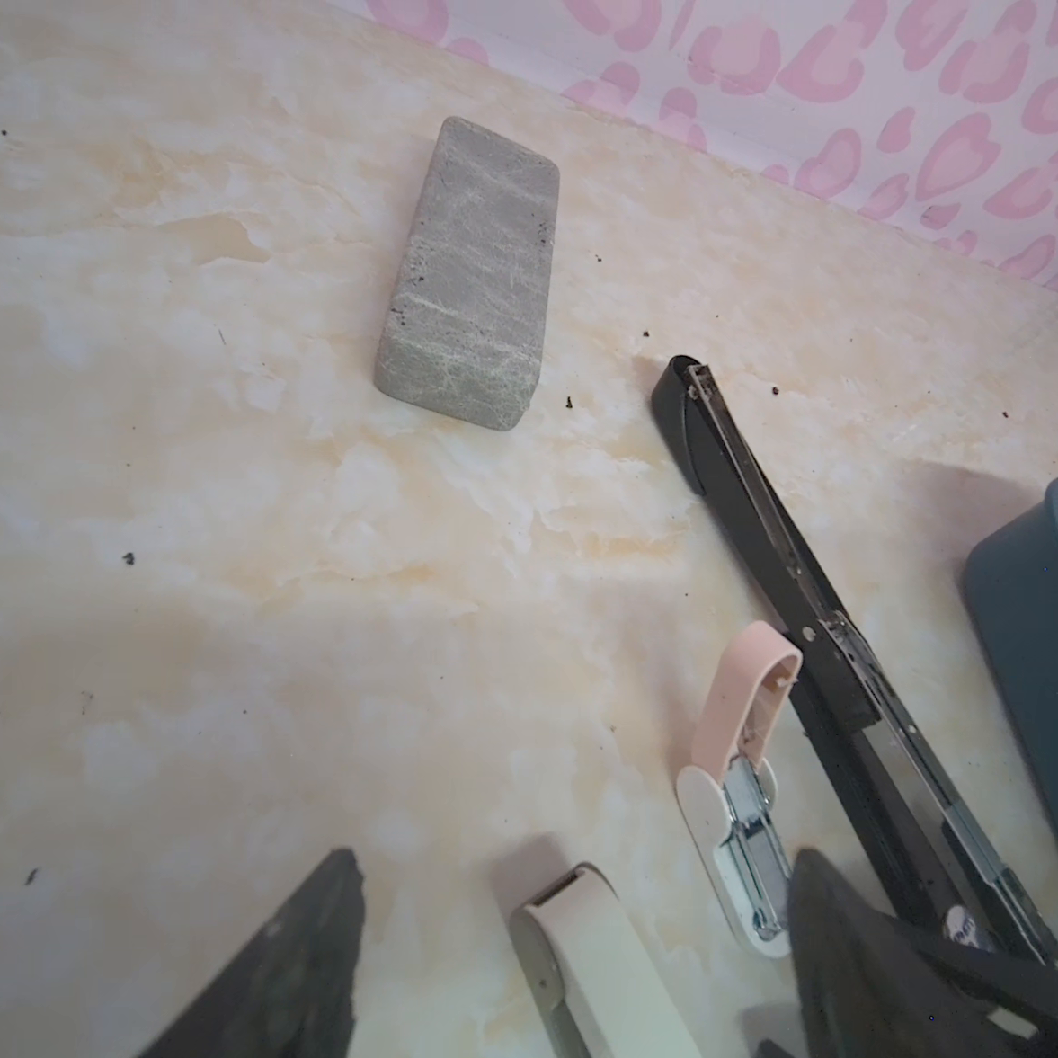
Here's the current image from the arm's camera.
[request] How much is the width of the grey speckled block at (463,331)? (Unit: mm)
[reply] Somewhere near 64 mm.
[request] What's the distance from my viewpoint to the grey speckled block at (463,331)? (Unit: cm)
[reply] It's about 24.8 cm away.
